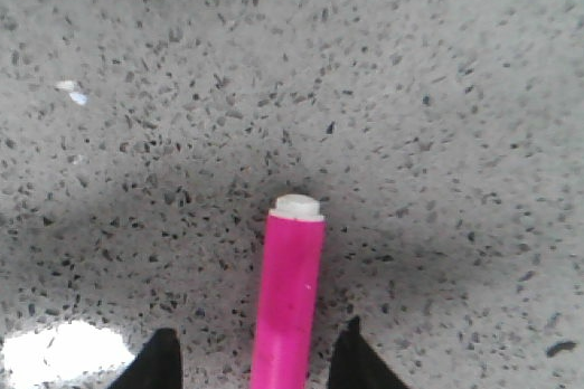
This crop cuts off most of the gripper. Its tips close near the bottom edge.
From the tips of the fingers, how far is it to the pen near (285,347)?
About 36 millimetres.
